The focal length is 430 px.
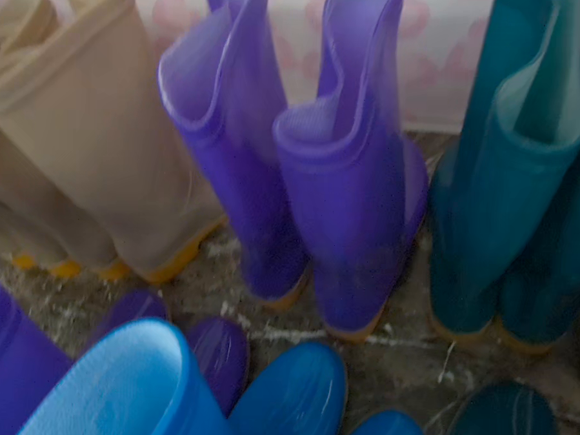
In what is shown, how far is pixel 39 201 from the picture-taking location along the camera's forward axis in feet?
1.328

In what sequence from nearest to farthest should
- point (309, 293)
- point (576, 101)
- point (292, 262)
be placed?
point (576, 101), point (292, 262), point (309, 293)

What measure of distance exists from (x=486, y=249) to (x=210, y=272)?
0.330 metres

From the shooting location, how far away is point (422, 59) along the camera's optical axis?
548 mm

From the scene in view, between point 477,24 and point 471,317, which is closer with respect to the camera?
point 471,317

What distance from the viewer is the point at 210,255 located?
52.5 cm

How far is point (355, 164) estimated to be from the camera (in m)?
0.219

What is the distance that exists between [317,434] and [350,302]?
10.6 cm

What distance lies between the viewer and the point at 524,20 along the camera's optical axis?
0.261 metres

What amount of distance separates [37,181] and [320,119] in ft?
0.963

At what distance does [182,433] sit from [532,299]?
0.289 metres

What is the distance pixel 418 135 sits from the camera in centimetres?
57.7

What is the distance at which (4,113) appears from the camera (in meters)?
0.301

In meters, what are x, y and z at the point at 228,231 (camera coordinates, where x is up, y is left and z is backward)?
(-0.018, 0.076, -0.541)

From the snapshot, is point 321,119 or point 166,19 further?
point 166,19

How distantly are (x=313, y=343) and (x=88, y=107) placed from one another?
0.264m

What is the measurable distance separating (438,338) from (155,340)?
0.326 meters

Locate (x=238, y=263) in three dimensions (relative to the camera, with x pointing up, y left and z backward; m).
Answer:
(-0.052, 0.060, -0.511)

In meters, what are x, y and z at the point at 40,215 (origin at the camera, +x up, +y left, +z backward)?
(0.000, 0.237, -0.419)

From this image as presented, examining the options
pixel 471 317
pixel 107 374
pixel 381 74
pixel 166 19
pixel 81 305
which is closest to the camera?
pixel 107 374

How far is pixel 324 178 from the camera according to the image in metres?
0.220

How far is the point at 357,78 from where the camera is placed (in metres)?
0.235

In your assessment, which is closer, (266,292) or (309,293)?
(266,292)
